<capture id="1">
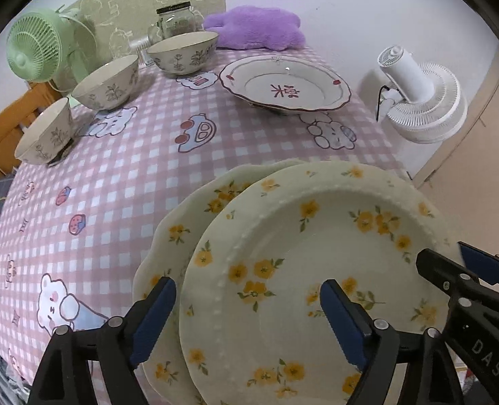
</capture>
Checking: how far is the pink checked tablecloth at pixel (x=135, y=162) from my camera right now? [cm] 21.1
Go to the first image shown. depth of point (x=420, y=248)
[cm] 11.1
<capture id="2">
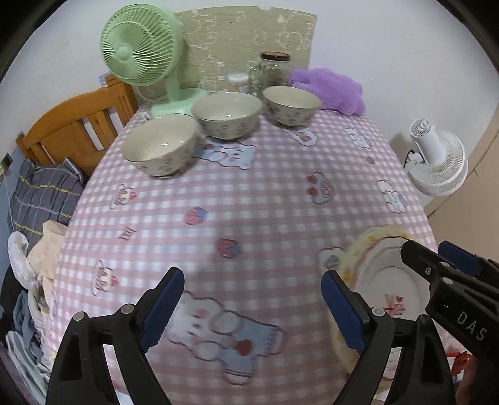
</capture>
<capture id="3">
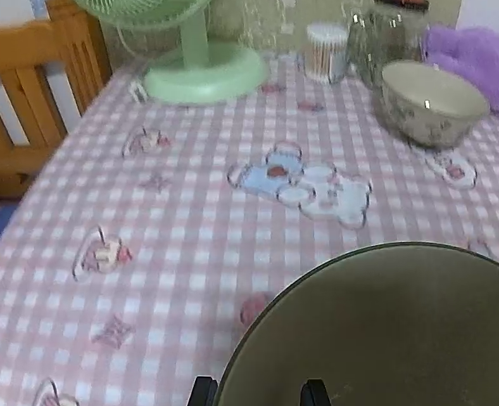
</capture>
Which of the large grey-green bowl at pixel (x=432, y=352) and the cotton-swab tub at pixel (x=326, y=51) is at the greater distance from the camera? cotton-swab tub
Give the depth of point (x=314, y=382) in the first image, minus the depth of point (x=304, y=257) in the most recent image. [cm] -21.2
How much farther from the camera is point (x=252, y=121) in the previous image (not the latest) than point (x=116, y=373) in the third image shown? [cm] 5.0
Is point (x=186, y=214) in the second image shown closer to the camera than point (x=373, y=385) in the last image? no
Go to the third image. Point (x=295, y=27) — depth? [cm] 56.3
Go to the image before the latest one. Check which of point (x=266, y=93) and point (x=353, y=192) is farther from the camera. point (x=266, y=93)
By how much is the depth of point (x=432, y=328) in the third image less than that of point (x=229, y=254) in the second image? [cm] 11.4
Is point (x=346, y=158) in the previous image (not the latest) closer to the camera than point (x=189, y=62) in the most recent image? yes
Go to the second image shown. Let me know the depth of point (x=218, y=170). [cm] 30.5
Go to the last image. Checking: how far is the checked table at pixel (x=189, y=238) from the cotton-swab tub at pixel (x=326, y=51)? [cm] 31.3
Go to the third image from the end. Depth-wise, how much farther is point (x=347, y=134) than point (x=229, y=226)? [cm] 10.3
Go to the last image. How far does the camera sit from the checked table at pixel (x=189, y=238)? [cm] 32.6
